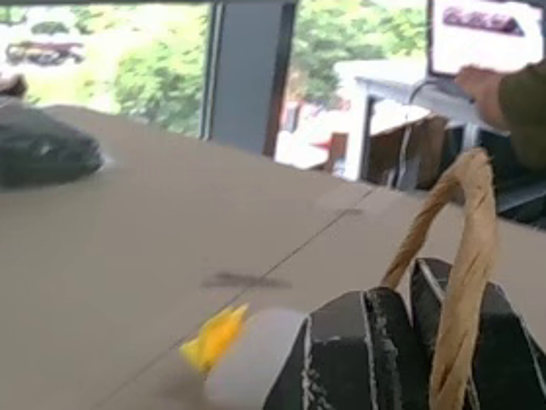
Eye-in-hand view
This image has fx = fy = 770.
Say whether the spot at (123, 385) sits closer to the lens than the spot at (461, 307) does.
No.

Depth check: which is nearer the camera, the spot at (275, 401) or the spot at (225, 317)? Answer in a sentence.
That would be the spot at (275, 401).

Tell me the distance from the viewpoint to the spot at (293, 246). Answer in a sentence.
I'd say 56.9cm.

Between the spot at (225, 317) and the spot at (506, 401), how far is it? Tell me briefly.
Around 31.3cm, point to point.

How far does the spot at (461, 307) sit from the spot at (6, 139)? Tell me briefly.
roughly 57.4cm

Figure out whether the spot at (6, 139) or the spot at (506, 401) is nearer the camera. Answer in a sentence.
The spot at (506, 401) is the nearer one.

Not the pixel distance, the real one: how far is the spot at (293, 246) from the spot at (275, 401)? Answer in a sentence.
The distance is about 50.2cm.

